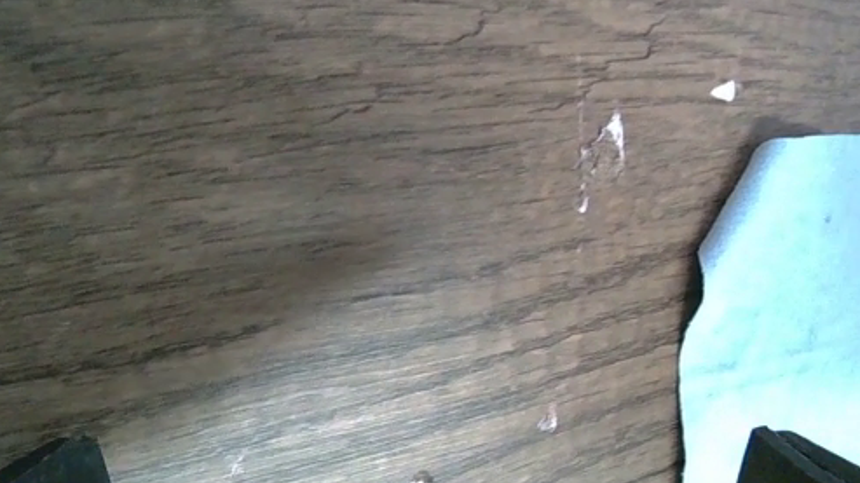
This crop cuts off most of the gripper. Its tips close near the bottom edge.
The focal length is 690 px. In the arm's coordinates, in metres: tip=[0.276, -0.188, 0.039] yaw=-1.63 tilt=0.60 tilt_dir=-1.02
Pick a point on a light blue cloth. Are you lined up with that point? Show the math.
Light blue cloth: pixel (822, 332)
Where the gripper would land, going straight down: (337, 402)
Error right in the picture ≈ 0.149 m
Error up in the picture ≈ -0.007 m, after correcting for the viewing angle (in raw pixels, the point is above the landing spot)
Picture right, in the arm's axes = (cos(yaw), sin(yaw)) = (cos(-1.63), sin(-1.63)) = (-0.059, -0.998)
Picture up, in the arm's axes = (-sin(yaw), cos(yaw)) = (0.998, -0.059)
Move = error right · picture right + error up · picture up = 0.149 · (-0.059, -0.998) + (-0.007) · (0.998, -0.059) = (-0.016, -0.148) m
New position = tip + move = (0.276, -0.188) + (-0.016, -0.148) = (0.260, -0.336) m
Distance to move = √((-0.016)² + (-0.148)²) = 0.149 m
Lined up (within 0.02 m)? 0.149 ≥ 0.02, so no
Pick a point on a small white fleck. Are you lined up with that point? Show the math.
Small white fleck: pixel (724, 93)
Where the gripper would land, going straight down: (337, 402)
Error right in the picture ≈ 0.102 m
Error up in the picture ≈ 0.058 m
Picture right, in the arm's axes = (cos(yaw), sin(yaw)) = (cos(-1.63), sin(-1.63)) = (-0.059, -0.998)
Picture up, in the arm's axes = (-sin(yaw), cos(yaw)) = (0.998, -0.059)
Move = error right · picture right + error up · picture up = 0.102 · (-0.059, -0.998) + 0.058 · (0.998, -0.059) = (0.052, -0.105) m
New position = tip + move = (0.276, -0.188) + (0.052, -0.105) = (0.328, -0.293) m
Distance to move = √(0.052² + (-0.105)²) = 0.117 m
Lined up (within 0.02 m)? 0.117 ≥ 0.02, so no
